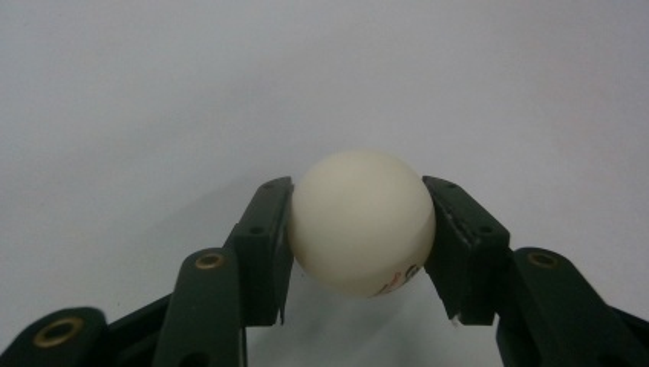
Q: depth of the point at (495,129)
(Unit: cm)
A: Around 17.0 centimetres
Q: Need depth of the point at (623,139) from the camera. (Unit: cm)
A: Around 17.8 centimetres
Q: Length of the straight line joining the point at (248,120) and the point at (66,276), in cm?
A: Around 9.0 centimetres
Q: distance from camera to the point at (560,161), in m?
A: Around 0.165 metres
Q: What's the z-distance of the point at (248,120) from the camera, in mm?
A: Around 153 millimetres
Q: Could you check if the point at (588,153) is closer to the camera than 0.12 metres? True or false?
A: False
